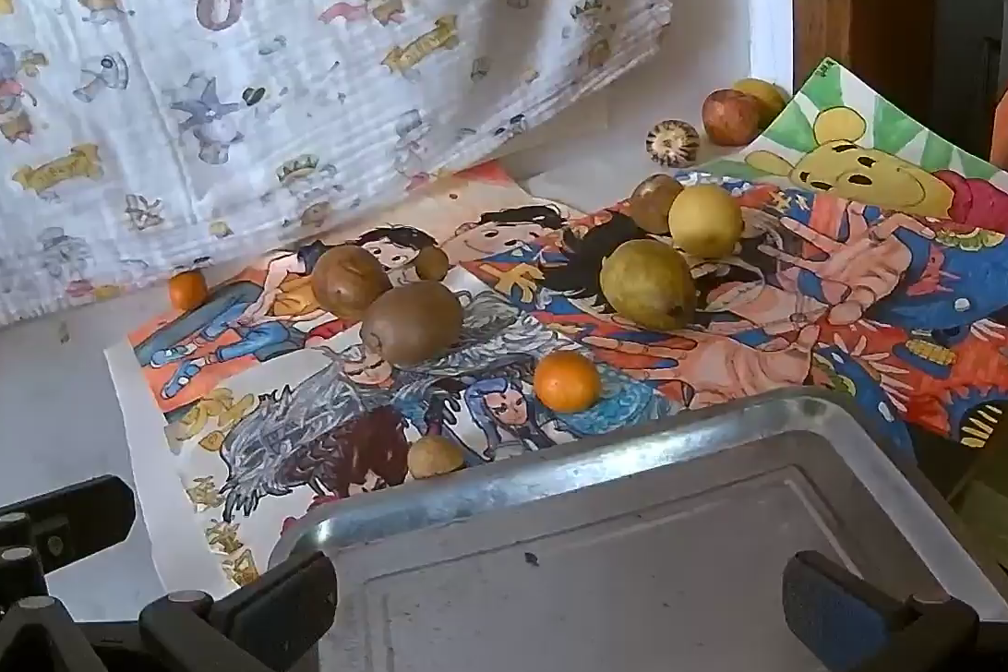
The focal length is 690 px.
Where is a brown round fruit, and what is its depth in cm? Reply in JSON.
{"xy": [410, 323], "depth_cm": 41.0}
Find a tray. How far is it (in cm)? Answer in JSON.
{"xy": [594, 590], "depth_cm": 28.9}
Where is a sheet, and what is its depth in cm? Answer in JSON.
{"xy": [133, 18], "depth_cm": 37.2}
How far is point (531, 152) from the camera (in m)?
0.66
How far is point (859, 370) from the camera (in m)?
0.38
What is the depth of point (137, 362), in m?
0.47
